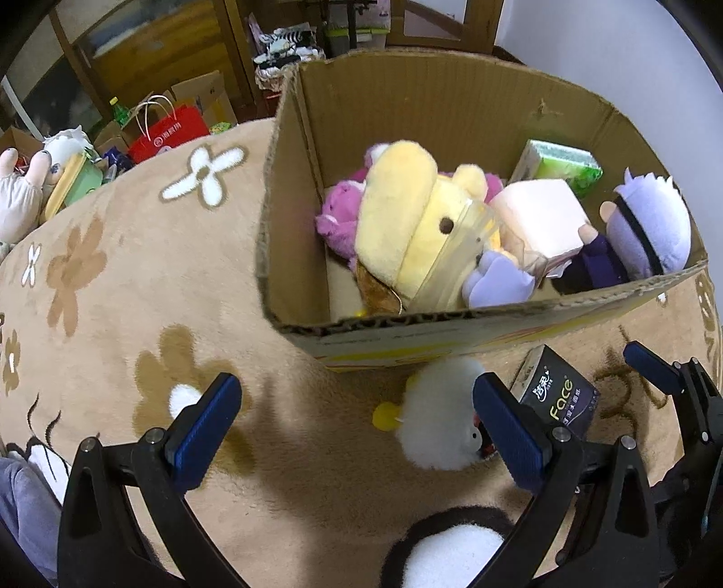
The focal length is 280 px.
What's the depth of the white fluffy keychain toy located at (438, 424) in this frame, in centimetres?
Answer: Roughly 11.2cm.
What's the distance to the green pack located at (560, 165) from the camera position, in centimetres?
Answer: Roughly 14.4cm.
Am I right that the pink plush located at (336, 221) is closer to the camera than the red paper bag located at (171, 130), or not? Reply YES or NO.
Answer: YES.
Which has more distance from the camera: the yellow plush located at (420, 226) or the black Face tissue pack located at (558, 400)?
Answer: The black Face tissue pack.
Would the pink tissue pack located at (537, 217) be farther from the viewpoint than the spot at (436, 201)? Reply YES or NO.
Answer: YES.
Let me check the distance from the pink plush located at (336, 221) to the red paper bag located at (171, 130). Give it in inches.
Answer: Roughly 30.2in.
